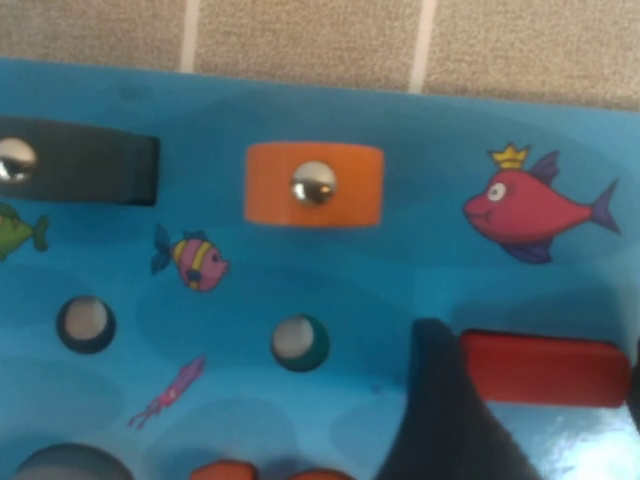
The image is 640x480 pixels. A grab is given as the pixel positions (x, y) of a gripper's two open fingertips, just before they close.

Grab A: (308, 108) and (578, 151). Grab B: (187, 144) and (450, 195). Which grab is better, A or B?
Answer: B

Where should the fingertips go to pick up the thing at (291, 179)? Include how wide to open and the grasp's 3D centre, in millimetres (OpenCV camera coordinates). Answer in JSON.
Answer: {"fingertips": [[313, 275], [315, 96]], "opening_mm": 35, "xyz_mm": [0, -12, 117]}

